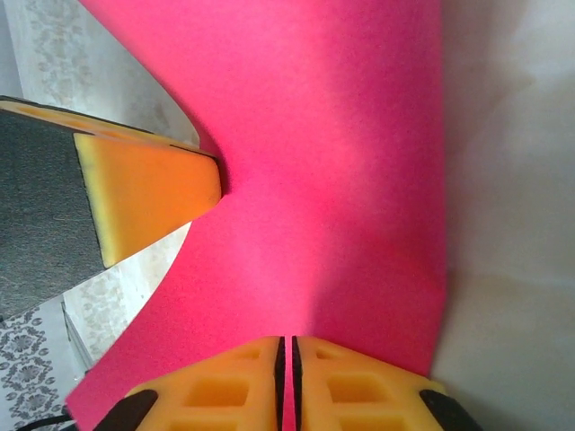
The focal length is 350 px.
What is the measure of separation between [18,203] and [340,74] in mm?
83

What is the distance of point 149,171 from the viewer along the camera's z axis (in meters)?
0.095

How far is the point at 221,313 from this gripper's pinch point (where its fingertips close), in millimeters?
33

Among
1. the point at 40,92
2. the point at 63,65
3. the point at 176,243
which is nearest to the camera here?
the point at 176,243

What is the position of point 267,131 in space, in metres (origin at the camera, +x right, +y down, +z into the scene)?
(-0.005, -0.023, 0.091)

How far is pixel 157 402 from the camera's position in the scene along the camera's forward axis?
2.35 inches

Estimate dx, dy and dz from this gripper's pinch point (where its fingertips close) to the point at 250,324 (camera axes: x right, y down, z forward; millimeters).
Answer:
(-12, -3, 16)

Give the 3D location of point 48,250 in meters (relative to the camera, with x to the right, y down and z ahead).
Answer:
(-0.061, 0.008, 0.090)

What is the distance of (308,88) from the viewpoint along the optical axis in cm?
7.7

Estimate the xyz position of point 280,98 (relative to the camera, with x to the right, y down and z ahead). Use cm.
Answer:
(-0.2, -2.9, 8.4)

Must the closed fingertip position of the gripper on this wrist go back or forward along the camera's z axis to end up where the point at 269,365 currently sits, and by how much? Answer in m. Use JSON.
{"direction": "back", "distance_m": 0.021}

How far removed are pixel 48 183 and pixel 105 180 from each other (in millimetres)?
13

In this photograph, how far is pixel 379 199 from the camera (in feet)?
0.225

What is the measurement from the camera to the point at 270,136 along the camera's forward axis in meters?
0.090

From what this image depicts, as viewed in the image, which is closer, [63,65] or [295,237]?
[295,237]

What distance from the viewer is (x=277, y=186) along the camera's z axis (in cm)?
9.3

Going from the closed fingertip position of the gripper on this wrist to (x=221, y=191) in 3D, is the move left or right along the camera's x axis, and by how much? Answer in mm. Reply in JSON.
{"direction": "left", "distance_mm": 22}

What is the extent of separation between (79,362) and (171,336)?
0.541m

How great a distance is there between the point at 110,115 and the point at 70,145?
0.432 feet

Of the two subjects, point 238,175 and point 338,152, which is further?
point 238,175

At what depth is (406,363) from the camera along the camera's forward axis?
0.071m

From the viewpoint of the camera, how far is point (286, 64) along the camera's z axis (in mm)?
80

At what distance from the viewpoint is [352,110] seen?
2.72 inches

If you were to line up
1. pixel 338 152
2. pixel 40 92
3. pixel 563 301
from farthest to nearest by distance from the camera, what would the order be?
1. pixel 40 92
2. pixel 338 152
3. pixel 563 301

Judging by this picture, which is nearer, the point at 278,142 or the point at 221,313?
the point at 278,142

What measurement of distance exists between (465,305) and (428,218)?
17mm

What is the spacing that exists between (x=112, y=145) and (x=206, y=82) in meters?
0.037
